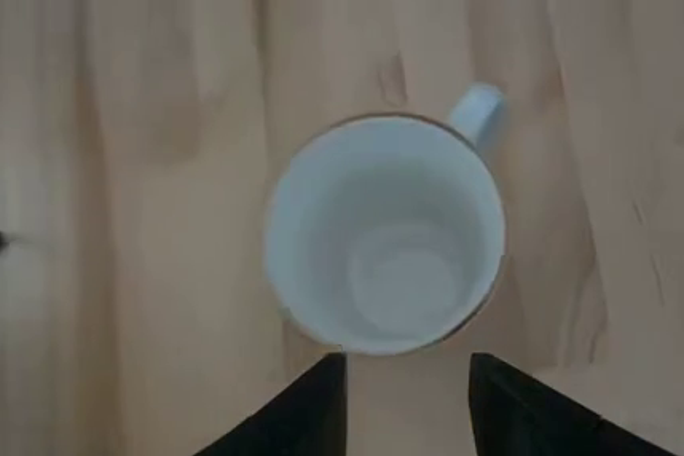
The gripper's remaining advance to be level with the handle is 13.2 cm.
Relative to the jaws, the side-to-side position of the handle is 3.5 cm to the right.
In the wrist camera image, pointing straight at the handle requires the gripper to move up.
